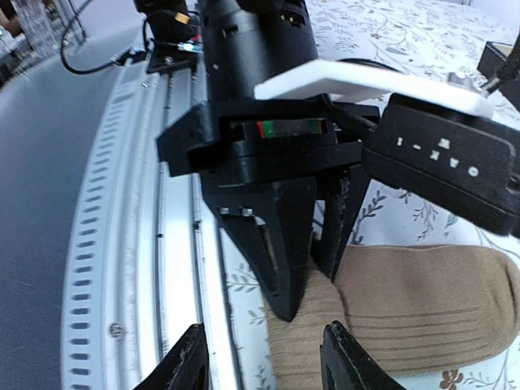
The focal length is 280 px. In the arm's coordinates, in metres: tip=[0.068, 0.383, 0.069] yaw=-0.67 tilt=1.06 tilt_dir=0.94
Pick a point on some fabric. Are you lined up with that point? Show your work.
Fabric: at (412, 305)
Spot straight below the gripper: (271, 343)
Error right in the image ≈ 0.083 m
Error up in the image ≈ 0.014 m
Image right, in the arm's axes = (cos(yaw), sin(yaw)) = (cos(-0.67), sin(-0.67)) = (0.784, -0.621)
Image up, in the arm's axes = (-sin(yaw), cos(yaw)) = (0.621, 0.784)
Move = error right × image right + error up × image up = 0.083 × (0.784, -0.621) + 0.014 × (0.621, 0.784) = (0.074, -0.041) m
Goal = tip + move = (0.068, 0.383) + (0.074, -0.041) = (0.142, 0.342) m
Length of the move = √(0.074² + (-0.041)²) = 0.085 m
Lined up (within 0.02 m)? 0.085 ≥ 0.02, so no
